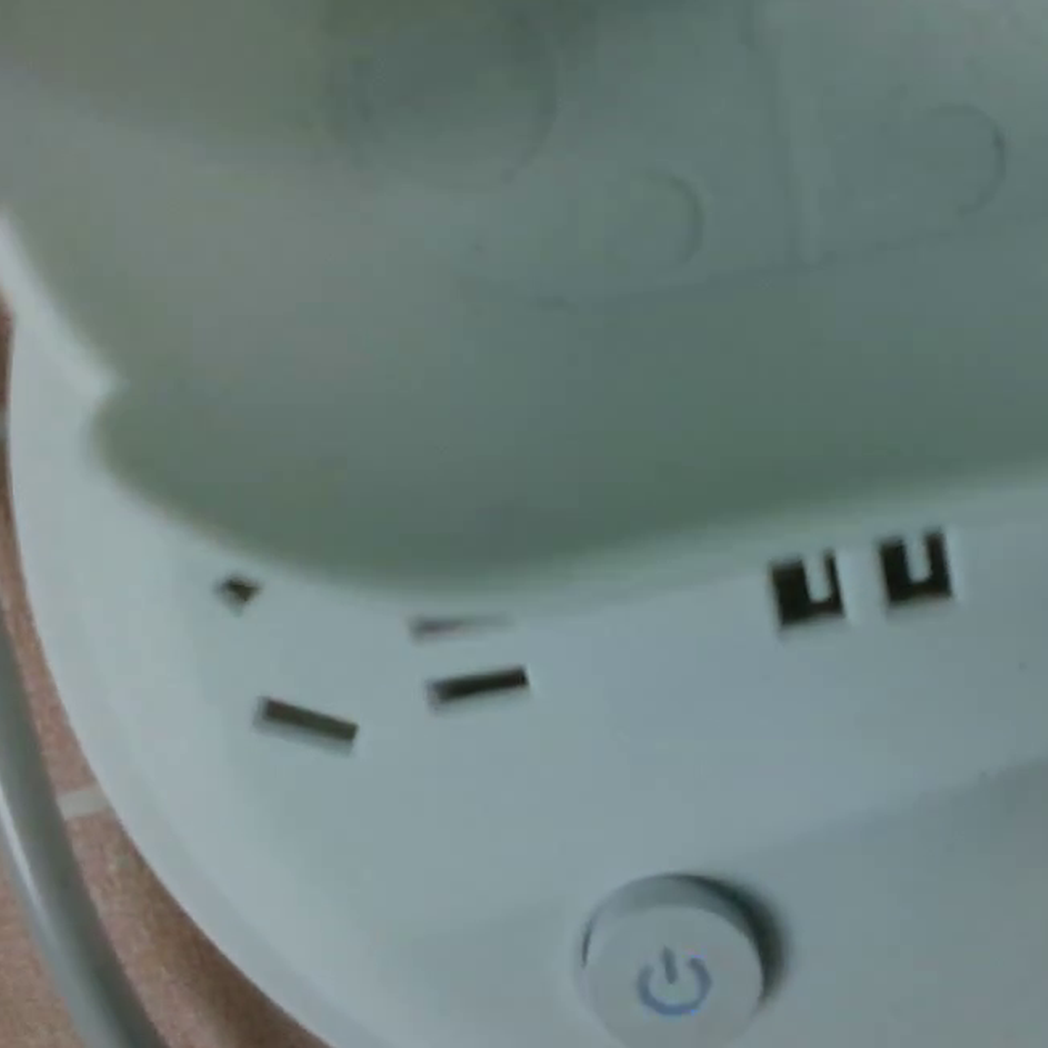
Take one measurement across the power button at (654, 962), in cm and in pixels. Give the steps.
Real size ≈ 1.5 cm
Endpoints: (579, 962), (761, 962)
Apparent size = 761 - 579 = 182 px
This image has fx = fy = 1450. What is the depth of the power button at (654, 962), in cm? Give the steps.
Depth = focal length × real size / apparent size = 1450 × 1.5 / 182 = 12.0 cm
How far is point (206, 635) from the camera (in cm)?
11.6
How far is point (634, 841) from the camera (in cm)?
12.2
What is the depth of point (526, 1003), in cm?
12.7
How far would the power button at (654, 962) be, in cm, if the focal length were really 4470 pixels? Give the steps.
Depth = focal length × real size / apparent size = 4470 × 1.5 / 182 = 36.8 cm
